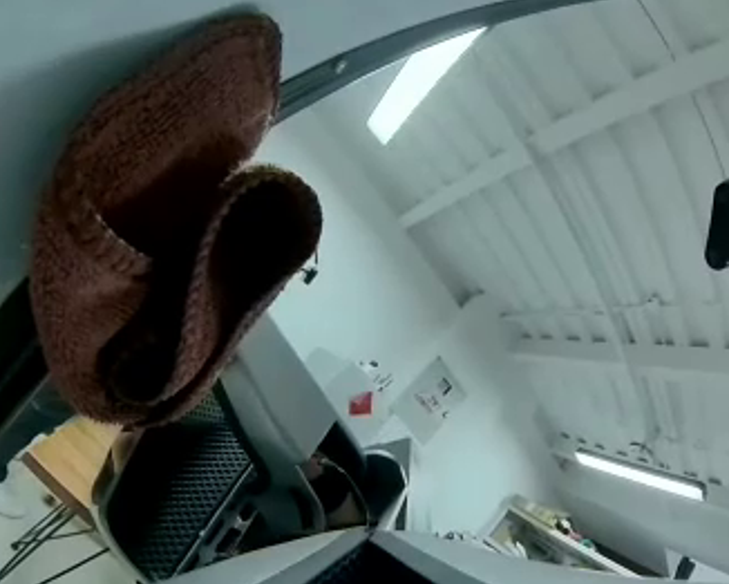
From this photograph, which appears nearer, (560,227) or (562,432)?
(560,227)

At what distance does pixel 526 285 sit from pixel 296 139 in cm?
209.9

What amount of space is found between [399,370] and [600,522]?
3290 mm

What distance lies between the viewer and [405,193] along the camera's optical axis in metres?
2.911

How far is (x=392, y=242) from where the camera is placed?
2815 millimetres

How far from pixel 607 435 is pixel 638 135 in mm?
2750

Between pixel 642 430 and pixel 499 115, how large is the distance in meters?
2.715

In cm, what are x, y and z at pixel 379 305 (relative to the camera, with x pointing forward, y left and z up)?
(270.0, -11.5, -10.4)

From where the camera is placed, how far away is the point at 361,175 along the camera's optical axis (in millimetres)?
2772

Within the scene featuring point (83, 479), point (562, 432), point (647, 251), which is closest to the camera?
point (83, 479)

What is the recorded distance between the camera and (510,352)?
286.1cm

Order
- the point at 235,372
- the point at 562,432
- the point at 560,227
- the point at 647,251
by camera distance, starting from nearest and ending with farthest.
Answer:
the point at 235,372 → the point at 647,251 → the point at 560,227 → the point at 562,432

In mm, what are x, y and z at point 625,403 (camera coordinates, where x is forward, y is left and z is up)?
(2240, -2146, -837)

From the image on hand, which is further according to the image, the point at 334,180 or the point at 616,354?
the point at 334,180

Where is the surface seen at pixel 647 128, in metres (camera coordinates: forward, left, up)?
(1.199, -1.224, 0.778)

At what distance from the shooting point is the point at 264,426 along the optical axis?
0.393 ft

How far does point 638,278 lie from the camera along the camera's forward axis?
1.658 meters

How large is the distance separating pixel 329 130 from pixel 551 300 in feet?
7.170

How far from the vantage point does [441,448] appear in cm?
259.2

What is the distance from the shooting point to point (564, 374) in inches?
105.32

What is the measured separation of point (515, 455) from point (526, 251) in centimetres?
207.2

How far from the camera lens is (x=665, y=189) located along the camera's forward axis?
1.279 meters

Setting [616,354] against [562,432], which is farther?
[562,432]
